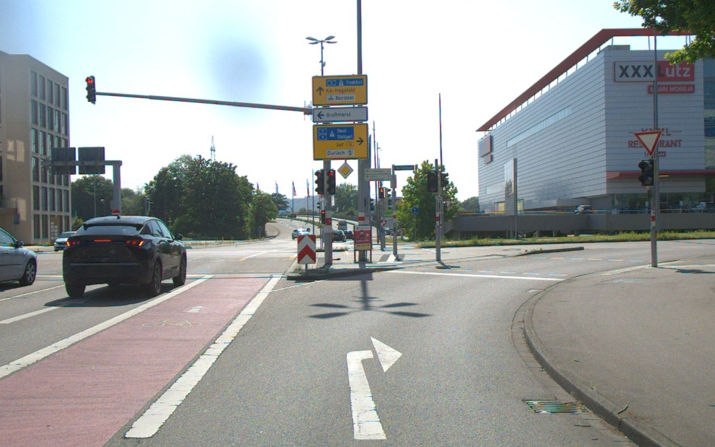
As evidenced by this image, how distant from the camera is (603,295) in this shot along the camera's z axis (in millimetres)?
13828

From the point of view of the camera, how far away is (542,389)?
707 cm

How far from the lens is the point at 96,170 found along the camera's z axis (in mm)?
51295

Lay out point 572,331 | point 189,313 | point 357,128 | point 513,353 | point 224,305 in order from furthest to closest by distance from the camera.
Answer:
point 357,128 → point 224,305 → point 189,313 → point 572,331 → point 513,353

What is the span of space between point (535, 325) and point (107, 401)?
630 cm

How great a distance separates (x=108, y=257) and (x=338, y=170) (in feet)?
38.9

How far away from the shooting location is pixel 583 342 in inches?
352

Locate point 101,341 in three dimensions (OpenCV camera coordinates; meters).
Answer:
(-3.43, 1.51, 9.88)

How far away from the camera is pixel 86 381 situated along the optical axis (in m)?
7.52

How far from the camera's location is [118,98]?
2566 centimetres

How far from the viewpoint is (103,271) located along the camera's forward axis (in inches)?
592

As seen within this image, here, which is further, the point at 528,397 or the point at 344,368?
the point at 344,368

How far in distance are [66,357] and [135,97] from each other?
59.9ft

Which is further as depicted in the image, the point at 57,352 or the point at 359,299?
the point at 359,299

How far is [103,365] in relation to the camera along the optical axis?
8286 mm

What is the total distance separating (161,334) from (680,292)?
9.39 m

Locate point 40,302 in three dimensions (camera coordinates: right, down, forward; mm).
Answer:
(-6490, 1535, 15130)

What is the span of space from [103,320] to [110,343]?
96.9 inches

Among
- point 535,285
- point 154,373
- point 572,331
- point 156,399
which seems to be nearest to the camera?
point 156,399

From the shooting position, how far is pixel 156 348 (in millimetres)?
9320

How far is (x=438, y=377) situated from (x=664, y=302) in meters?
6.52

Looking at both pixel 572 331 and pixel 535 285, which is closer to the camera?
pixel 572 331

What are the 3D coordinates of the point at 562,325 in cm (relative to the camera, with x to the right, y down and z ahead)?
(292, 139, 1035)
